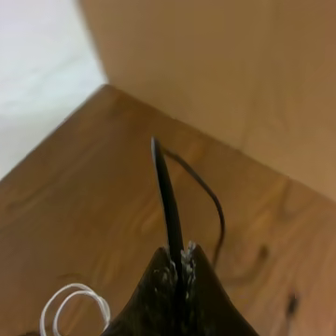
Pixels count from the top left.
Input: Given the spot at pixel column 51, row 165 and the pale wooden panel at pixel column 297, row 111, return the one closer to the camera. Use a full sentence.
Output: Between the pale wooden panel at pixel column 297, row 111 and the spot at pixel column 51, row 165, the nearer to the camera turns out to be the pale wooden panel at pixel column 297, row 111.
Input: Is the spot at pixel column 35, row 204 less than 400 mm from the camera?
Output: No.
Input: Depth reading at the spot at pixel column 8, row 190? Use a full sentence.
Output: The photo places the spot at pixel column 8, row 190 at a depth of 681 mm.
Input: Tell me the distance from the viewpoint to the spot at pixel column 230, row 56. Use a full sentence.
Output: The spot at pixel column 230, row 56 is at a depth of 495 mm.
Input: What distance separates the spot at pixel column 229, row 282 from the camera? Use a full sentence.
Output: From the look of it, the spot at pixel column 229, row 282 is 543 mm from the camera.
